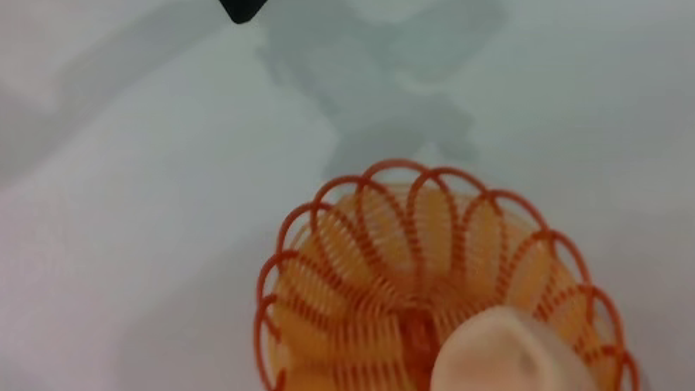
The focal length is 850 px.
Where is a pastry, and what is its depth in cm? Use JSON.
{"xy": [516, 371], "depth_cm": 29.2}
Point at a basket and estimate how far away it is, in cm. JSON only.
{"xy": [365, 287], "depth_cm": 36.7}
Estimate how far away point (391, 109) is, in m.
0.515
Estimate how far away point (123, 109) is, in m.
0.540
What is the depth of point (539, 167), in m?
0.466
